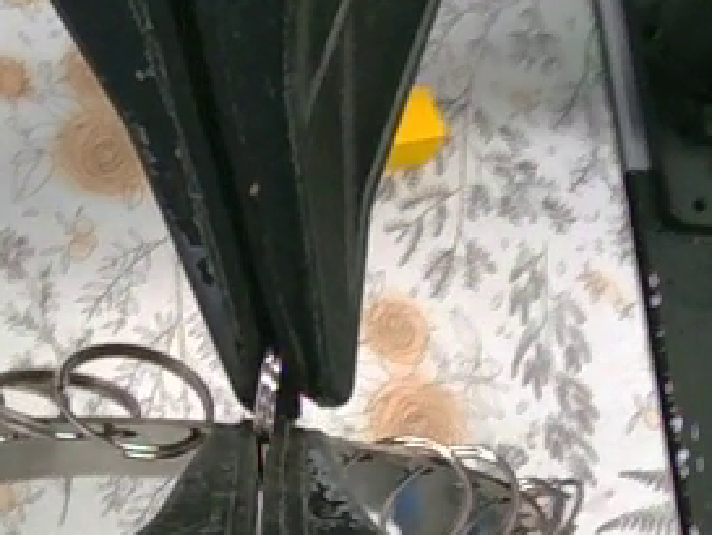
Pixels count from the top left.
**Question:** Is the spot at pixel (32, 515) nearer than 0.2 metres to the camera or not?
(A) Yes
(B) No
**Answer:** B

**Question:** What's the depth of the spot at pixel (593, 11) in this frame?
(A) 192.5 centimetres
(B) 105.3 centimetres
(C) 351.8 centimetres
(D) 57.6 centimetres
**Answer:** D

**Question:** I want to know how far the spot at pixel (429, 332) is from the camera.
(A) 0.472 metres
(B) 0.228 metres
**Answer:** A

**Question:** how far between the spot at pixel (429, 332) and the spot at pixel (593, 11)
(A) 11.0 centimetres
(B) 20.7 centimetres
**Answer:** B

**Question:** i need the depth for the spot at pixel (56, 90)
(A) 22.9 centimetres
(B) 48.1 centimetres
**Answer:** B

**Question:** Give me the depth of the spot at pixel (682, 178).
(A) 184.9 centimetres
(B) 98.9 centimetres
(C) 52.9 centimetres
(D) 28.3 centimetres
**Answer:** C

